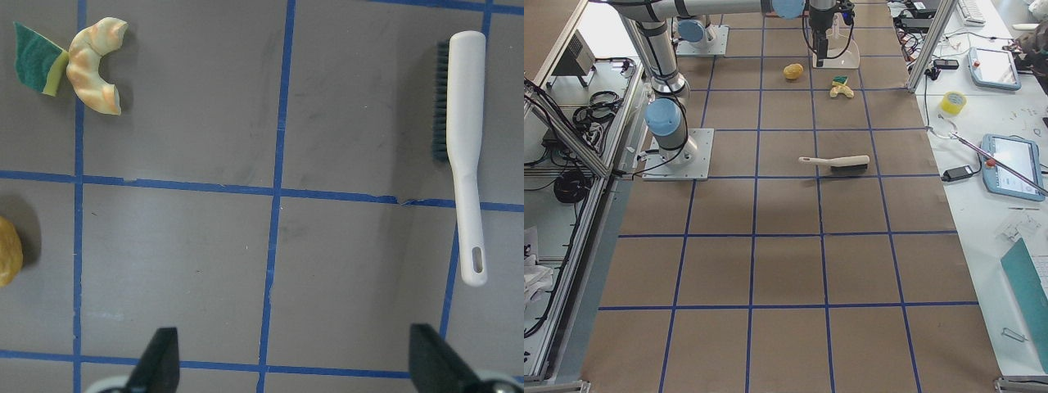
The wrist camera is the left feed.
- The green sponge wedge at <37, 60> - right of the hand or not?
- No
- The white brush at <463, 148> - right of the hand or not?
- Yes
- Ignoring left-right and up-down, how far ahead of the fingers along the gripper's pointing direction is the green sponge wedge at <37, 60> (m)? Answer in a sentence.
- Measured along the approach axis, the fingertips are short of the green sponge wedge at <37, 60> by 0.277 metres.
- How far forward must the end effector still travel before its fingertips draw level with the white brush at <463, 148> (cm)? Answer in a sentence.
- The remaining forward travel before the fingers are even with the white brush at <463, 148> is 26.7 centimetres.
